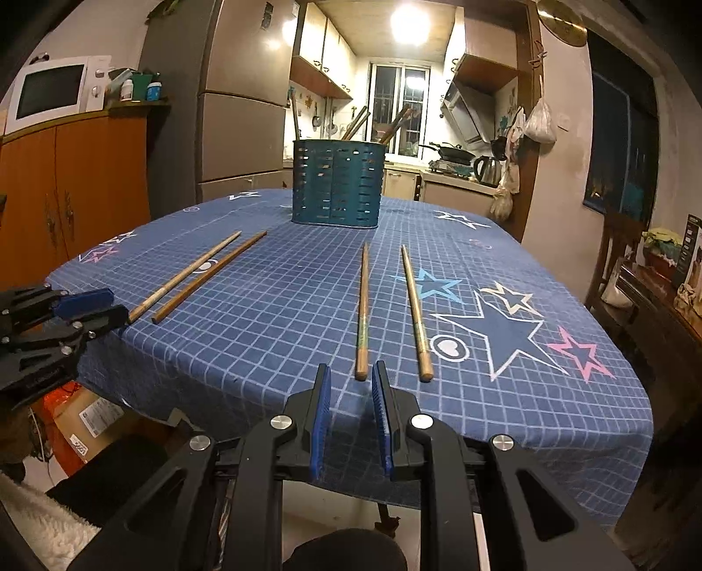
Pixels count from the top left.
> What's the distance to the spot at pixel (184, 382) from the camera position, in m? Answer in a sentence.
Measured from the camera, the spot at pixel (184, 382) is 0.143 meters away.
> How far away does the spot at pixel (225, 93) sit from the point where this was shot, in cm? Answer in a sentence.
From where the picture was taken, the spot at pixel (225, 93) is about 71.6 centimeters away.
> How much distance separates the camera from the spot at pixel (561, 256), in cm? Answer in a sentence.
The spot at pixel (561, 256) appears at a camera distance of 119.1 centimeters.
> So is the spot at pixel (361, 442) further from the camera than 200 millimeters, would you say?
no
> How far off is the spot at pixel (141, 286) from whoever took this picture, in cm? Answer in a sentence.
The distance from the camera to the spot at pixel (141, 286) is 21.6 centimeters.
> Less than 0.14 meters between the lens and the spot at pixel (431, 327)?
no
